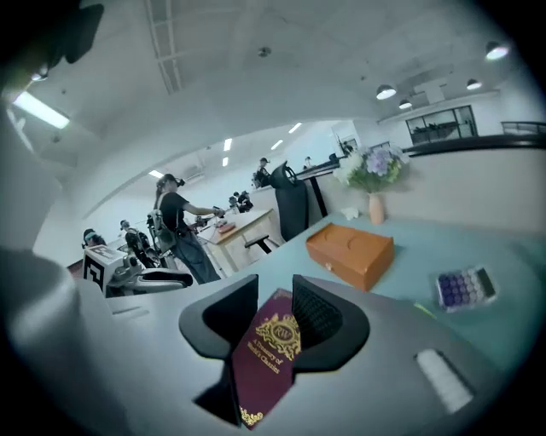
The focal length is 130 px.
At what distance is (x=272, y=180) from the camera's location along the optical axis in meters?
1.00

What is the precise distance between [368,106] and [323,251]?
18.467 feet

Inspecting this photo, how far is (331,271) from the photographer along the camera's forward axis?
0.35 meters

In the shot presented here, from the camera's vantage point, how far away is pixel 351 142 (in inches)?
154.06

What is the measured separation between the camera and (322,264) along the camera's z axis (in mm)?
389

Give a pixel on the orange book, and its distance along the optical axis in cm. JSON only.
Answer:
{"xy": [351, 250], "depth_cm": 31.1}

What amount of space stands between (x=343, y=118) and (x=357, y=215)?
4.08 m

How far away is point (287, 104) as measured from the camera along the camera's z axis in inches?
90.20

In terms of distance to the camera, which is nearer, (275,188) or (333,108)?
(275,188)

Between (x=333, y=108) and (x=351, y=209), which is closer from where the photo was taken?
(x=351, y=209)

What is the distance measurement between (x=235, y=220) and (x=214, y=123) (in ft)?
5.83

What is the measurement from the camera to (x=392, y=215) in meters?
0.44

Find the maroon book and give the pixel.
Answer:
(264, 357)

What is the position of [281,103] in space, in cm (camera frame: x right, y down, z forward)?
(16.1, -228.8, 224.0)

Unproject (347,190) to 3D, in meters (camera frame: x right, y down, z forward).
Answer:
(0.373, -0.109, 0.599)

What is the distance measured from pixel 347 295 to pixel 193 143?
100.78 inches

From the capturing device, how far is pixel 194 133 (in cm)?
179.4

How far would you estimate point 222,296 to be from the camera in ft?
0.19

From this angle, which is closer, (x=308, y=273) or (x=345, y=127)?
(x=308, y=273)
